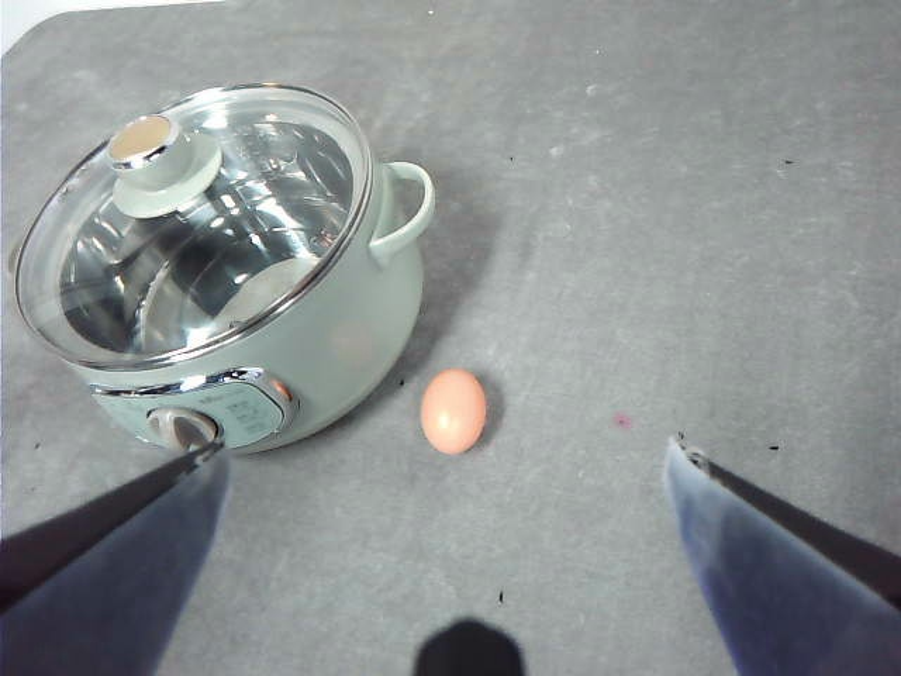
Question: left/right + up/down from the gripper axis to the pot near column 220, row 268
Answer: Left 0.191 m and down 0.060 m

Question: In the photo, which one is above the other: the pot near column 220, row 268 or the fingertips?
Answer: The pot near column 220, row 268

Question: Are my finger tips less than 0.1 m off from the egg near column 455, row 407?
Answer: No

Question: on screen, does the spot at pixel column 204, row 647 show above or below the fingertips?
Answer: Below

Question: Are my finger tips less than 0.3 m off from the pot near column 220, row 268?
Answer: No

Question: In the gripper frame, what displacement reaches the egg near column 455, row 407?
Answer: Left 0.003 m, down 0.115 m and forward 0.243 m

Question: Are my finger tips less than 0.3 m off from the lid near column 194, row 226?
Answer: No

